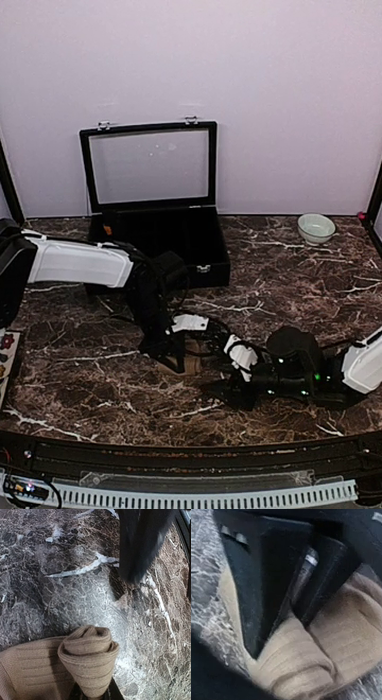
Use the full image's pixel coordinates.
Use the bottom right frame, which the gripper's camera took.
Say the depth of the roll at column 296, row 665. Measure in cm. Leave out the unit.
13.2

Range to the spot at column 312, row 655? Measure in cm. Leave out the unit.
13.6

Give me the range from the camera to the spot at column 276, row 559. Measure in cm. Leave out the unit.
11.3

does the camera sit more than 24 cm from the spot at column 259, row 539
No

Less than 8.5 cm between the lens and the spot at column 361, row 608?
No

